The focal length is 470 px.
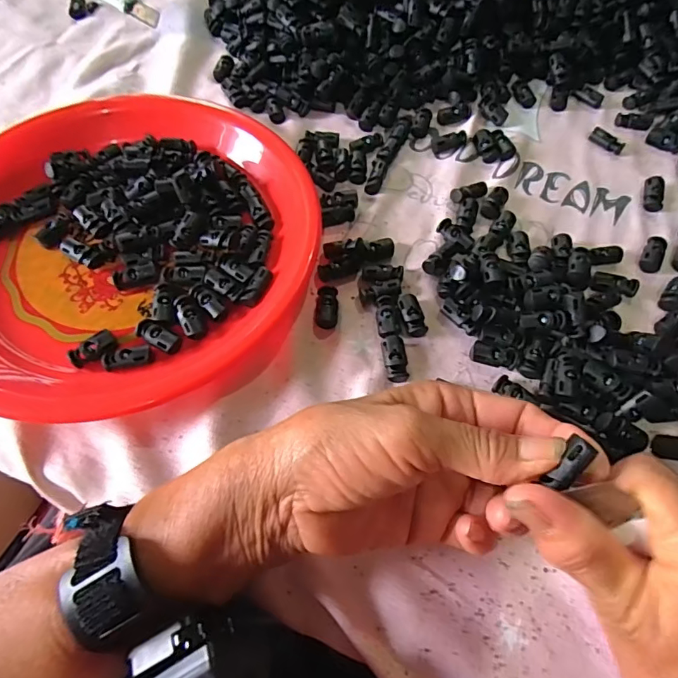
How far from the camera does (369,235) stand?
0.33 meters

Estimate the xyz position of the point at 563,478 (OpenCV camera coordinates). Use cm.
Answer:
(8.5, 5.3, 18.0)

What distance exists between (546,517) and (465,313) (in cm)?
15.4

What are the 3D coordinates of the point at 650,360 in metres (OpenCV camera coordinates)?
(0.180, 0.012, 0.274)

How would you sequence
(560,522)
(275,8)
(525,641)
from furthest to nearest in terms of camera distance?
(275,8)
(525,641)
(560,522)

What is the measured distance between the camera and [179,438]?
26.7 cm

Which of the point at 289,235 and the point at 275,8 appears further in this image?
the point at 275,8

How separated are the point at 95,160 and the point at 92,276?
0.10 m

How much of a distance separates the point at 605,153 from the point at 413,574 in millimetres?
350

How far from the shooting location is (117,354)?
0.28m

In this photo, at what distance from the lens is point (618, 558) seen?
0.17 metres

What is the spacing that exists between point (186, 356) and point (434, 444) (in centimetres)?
17.0

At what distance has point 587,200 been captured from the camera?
0.36m

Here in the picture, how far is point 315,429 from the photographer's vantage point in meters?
0.19

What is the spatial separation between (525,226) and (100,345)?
0.967 ft

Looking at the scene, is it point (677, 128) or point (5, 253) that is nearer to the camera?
point (5, 253)

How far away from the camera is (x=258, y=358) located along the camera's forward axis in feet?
0.95

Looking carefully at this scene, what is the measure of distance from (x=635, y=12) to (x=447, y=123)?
19.7cm

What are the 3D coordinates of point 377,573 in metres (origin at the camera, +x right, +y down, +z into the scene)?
(0.019, 0.116, 0.234)

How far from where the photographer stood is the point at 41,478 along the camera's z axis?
0.836ft

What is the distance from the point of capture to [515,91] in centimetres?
40.6

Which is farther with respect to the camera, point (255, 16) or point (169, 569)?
point (255, 16)

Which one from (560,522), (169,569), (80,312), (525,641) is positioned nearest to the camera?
(560,522)
